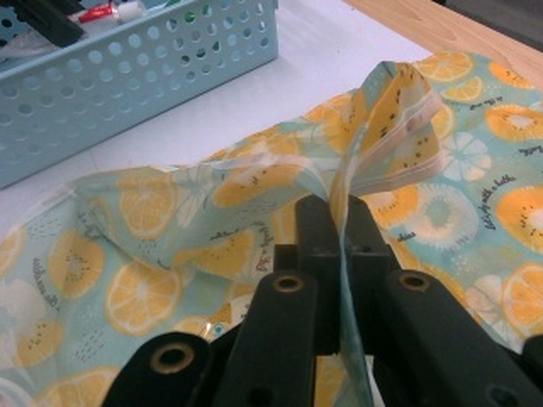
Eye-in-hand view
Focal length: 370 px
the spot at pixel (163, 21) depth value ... 0.271 meters
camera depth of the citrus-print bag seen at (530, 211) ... 0.214 meters
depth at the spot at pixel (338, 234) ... 0.087 meters
